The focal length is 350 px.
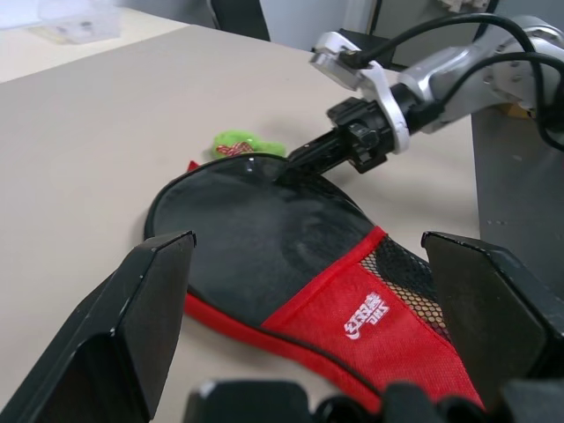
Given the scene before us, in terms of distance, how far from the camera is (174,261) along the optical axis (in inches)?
3.39

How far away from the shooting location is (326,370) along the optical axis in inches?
7.80

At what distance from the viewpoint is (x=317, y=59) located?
288mm

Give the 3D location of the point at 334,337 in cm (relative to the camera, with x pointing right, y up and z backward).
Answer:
(3.2, -7.4, -20.8)

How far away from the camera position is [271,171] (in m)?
0.329

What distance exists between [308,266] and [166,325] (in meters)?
0.183

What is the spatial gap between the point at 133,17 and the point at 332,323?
2.957 ft

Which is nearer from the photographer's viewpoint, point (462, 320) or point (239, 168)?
point (462, 320)

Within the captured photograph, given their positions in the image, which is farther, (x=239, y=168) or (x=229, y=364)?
(x=239, y=168)

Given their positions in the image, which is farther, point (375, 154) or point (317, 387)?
point (375, 154)

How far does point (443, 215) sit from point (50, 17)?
2.742 feet

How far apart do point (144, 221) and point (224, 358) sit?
13.9cm

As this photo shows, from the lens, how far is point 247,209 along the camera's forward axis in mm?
294

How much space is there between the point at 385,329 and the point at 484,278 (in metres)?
0.153

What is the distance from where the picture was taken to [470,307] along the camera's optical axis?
79mm

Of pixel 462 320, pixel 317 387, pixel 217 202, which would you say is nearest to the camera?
pixel 462 320

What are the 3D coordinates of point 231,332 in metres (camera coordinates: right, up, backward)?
(-0.030, -0.073, -0.212)

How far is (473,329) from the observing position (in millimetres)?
77

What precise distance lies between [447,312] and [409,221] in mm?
235

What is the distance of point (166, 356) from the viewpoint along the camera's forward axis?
0.254 feet

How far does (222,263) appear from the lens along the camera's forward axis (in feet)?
0.806

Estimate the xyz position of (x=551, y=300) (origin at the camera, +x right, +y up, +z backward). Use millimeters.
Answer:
(49, -16, -63)

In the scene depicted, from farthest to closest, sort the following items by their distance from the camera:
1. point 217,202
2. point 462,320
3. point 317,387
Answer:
point 217,202 → point 317,387 → point 462,320
